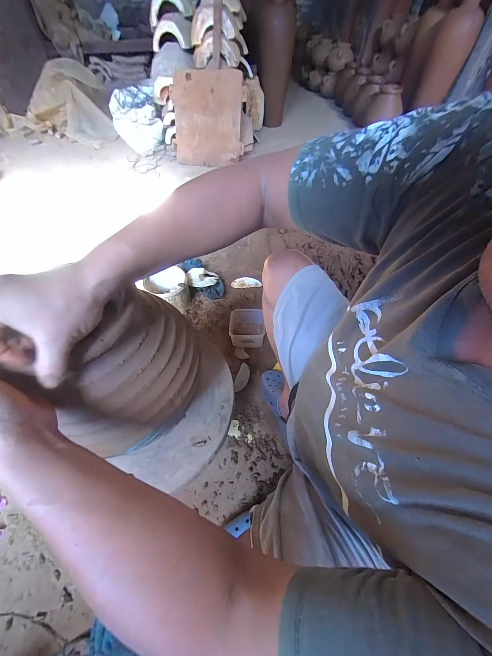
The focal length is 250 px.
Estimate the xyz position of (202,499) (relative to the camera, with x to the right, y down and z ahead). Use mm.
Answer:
(-118, 471, 681)

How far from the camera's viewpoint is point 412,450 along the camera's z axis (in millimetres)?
173

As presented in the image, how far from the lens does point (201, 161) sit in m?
1.828

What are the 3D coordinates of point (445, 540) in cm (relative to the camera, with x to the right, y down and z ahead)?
(11.2, 11.9, 14.0)

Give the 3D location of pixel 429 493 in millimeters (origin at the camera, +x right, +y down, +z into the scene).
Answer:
(115, 104, 156)

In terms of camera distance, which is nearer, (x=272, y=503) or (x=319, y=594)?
(x=319, y=594)

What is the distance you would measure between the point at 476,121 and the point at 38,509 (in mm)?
462

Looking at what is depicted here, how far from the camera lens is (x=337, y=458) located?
25.7 cm

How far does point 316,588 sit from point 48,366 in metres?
0.286

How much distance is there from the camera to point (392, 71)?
1.905m

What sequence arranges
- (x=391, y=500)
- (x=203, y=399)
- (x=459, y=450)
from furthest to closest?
(x=203, y=399)
(x=391, y=500)
(x=459, y=450)

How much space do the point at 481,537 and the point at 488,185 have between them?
223mm

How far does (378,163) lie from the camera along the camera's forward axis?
23.4cm

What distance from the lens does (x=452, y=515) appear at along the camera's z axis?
5.57 inches

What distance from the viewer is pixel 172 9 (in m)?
1.802

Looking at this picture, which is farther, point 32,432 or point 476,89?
point 476,89

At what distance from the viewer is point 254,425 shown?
793mm

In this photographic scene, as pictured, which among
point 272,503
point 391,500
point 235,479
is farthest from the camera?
point 235,479

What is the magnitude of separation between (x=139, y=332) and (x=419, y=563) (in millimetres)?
342

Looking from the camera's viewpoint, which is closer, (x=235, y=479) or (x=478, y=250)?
(x=478, y=250)

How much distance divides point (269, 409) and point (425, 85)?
8.274 feet

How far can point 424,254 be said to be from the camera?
21.2 cm

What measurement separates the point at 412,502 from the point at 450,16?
2633mm
